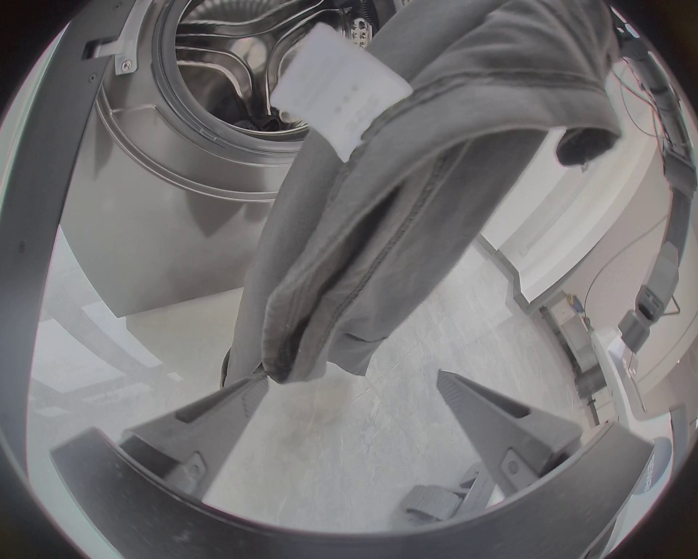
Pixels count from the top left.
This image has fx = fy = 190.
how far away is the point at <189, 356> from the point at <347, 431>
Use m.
0.329

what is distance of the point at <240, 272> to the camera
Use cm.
35.8

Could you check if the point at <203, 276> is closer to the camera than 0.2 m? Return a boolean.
false

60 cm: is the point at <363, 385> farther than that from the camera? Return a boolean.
false

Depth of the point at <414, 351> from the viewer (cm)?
51.6

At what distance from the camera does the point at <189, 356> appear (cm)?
26.6

